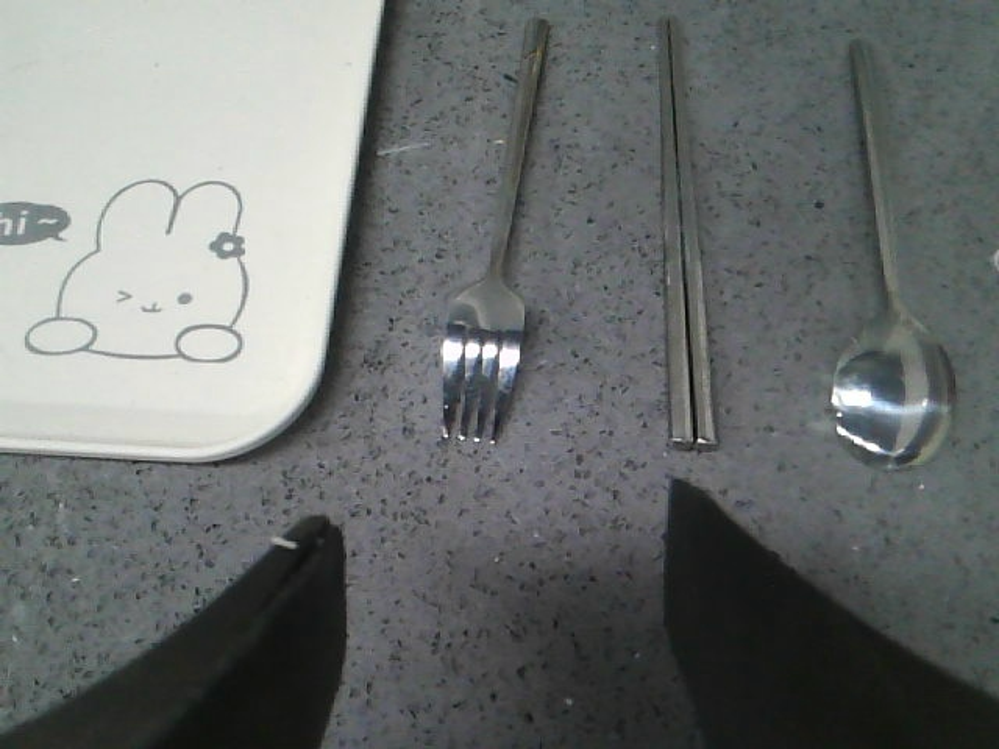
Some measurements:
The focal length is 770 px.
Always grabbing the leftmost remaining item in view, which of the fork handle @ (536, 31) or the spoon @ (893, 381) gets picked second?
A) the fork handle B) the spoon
B)
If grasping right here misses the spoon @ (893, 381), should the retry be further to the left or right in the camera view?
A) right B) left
A)
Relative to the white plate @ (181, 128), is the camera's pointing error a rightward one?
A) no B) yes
B)
